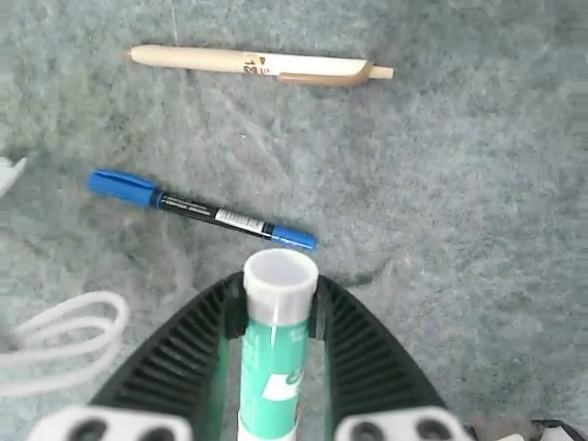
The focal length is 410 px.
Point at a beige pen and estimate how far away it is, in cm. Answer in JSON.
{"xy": [261, 64], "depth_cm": 21.8}
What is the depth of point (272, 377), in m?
0.126
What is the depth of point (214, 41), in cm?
22.9
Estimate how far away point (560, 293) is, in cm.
23.2
